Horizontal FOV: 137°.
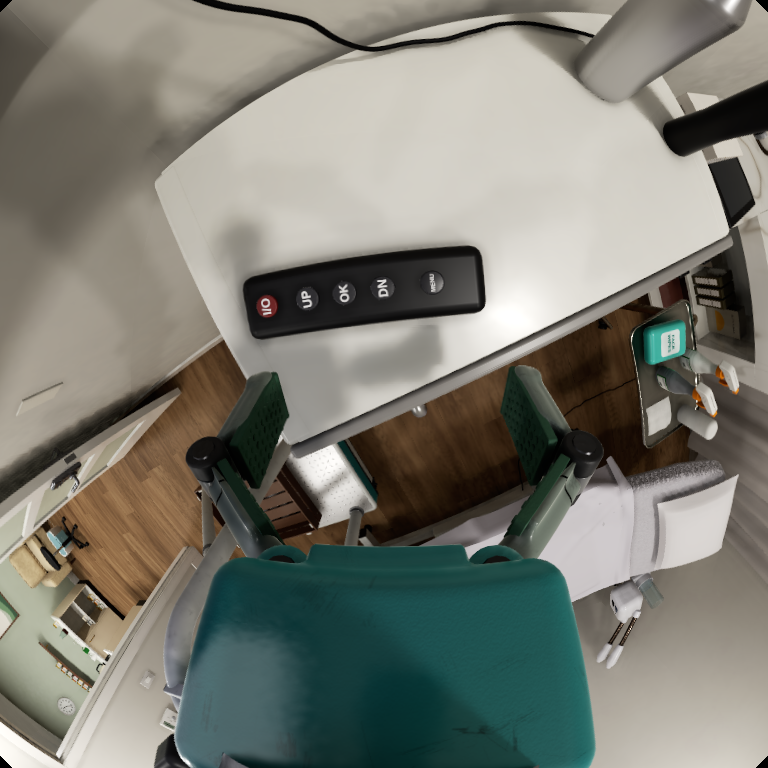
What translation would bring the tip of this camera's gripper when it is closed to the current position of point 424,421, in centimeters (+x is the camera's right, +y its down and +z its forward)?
(19.8, 18.4, 145.7)

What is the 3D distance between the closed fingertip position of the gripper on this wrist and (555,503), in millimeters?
80

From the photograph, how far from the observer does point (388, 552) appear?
58 millimetres

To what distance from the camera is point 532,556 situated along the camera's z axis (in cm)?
6.8

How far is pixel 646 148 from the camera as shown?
0.145m

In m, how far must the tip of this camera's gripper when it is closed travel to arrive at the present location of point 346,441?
1.430

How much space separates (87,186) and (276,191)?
0.173 m

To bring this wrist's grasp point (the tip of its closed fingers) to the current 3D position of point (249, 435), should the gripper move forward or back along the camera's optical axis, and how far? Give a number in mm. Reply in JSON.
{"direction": "back", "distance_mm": 31}

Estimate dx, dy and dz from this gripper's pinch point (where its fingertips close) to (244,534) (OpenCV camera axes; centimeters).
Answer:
(-4.2, 3.8, -6.1)

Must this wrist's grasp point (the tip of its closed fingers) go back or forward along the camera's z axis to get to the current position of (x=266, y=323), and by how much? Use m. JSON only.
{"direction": "forward", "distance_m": 0.050}

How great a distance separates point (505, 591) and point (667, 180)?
0.310 metres

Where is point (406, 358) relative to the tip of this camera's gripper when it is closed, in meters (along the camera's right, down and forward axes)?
(0.011, -0.019, 0.072)

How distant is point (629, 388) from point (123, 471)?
11.486 ft

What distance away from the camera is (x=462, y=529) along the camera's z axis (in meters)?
1.183

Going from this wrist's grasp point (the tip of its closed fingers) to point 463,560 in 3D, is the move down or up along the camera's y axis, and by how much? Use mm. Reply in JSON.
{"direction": "down", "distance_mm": 31}

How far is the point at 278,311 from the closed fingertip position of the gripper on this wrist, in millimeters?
95

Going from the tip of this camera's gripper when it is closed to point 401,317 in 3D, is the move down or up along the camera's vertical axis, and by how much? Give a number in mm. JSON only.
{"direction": "up", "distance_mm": 42}

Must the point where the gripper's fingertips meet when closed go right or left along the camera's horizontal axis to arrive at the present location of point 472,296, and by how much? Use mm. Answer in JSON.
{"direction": "right", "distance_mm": 47}

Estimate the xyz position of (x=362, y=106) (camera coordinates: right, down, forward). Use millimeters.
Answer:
(-14, -183, 157)

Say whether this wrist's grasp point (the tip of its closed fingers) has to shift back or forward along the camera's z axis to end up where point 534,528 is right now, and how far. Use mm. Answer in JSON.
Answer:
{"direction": "back", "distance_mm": 67}
